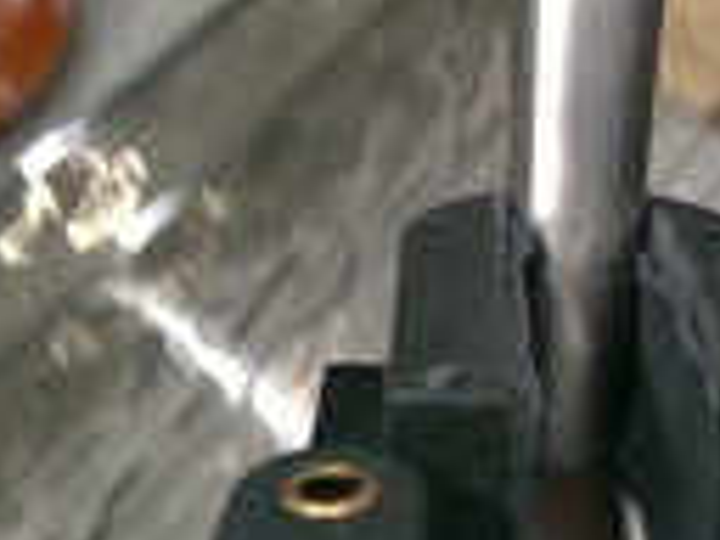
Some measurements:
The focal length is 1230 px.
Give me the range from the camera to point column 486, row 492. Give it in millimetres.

Roughly 75 mm.

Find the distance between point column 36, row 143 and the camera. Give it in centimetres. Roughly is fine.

Roughly 28 cm.

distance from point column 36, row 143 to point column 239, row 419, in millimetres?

Roughly 84 mm.

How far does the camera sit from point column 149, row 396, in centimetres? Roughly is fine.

Roughly 23 cm.

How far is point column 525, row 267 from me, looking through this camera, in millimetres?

Roughly 96 mm.

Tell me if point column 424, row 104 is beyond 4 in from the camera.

Yes.

